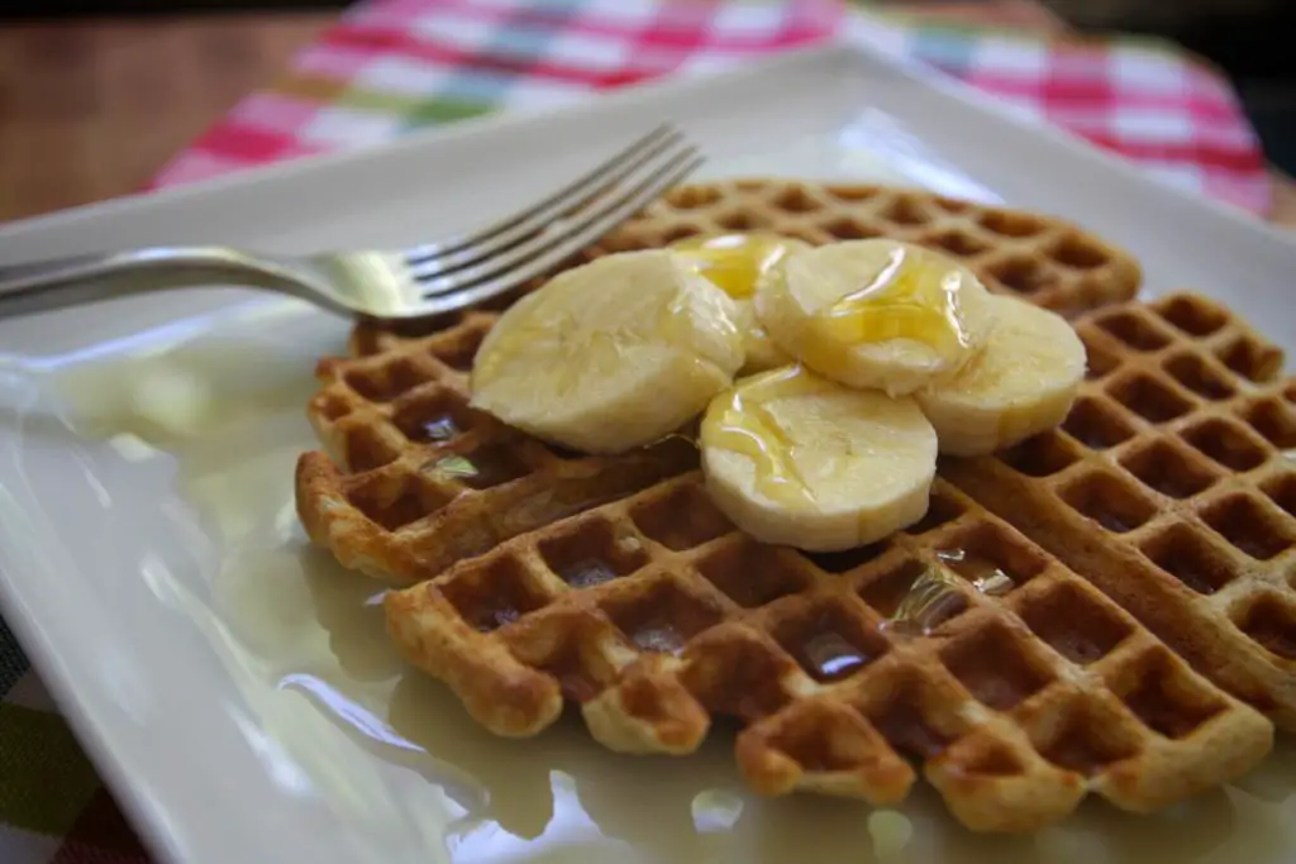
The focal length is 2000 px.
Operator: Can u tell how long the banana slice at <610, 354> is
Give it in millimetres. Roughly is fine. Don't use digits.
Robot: thirty-eight millimetres
